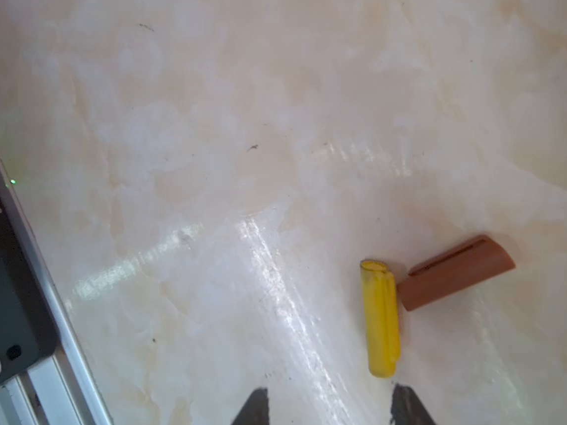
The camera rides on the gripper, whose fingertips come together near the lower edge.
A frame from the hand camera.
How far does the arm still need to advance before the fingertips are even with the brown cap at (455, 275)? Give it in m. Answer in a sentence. The axial distance from the jaws to the brown cap at (455, 275) is 0.040 metres.
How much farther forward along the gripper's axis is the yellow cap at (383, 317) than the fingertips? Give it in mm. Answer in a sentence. The approach depth from the fingertips to the yellow cap at (383, 317) is about 37 millimetres.
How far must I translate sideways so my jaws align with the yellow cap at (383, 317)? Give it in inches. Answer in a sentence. Relative to the jaws, the side-to-side position of the yellow cap at (383, 317) is 0.9 inches to the right.
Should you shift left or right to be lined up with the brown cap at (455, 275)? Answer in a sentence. The side of the gripper that the brown cap at (455, 275) is on is the right.
